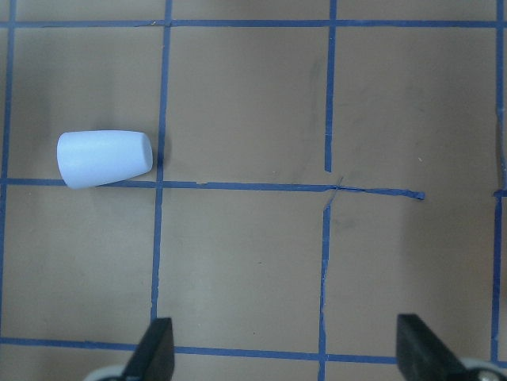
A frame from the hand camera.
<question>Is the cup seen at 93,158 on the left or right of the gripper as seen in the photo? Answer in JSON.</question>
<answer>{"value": "left"}</answer>
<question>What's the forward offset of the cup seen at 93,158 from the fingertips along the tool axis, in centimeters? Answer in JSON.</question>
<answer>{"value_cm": 31.7}</answer>
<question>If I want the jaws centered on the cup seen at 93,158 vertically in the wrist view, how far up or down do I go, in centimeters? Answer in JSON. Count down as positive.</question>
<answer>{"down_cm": -6.8}</answer>
